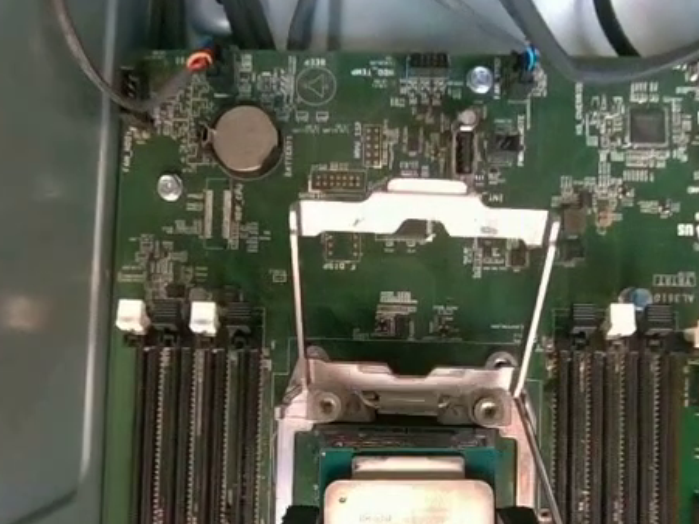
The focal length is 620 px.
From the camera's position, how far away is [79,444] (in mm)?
175

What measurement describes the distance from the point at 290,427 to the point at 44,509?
67mm

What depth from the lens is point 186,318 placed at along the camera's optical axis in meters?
0.18

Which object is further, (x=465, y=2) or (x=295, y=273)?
(x=465, y=2)

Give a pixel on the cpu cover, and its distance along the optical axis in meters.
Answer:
[420, 213], 0.139 meters

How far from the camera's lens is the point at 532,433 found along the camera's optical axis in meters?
0.18

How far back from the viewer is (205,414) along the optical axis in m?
0.18

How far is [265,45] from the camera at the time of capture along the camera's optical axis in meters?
0.21

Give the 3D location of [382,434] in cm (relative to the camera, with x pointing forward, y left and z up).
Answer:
(16.0, -0.9, -4.6)

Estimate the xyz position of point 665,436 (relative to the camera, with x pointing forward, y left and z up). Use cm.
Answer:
(17.0, -9.1, -5.0)

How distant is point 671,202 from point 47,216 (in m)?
0.18

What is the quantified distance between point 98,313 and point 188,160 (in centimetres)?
5.4

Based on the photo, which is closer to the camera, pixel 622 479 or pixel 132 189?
pixel 622 479

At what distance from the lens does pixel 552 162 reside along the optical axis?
0.19m

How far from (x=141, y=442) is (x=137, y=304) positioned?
4.4 cm

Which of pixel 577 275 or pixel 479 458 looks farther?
pixel 577 275

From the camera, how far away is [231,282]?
18.8 cm

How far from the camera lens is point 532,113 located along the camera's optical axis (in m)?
0.19
